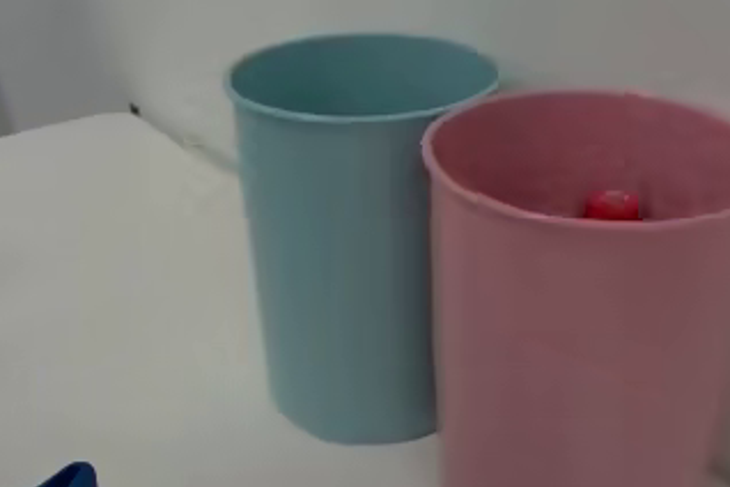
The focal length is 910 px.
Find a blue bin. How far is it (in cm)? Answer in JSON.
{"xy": [336, 196], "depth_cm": 48.6}
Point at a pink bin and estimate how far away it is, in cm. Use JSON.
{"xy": [579, 405], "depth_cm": 40.9}
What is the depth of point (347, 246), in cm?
50.1
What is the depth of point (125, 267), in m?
0.768
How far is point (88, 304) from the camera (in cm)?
71.6
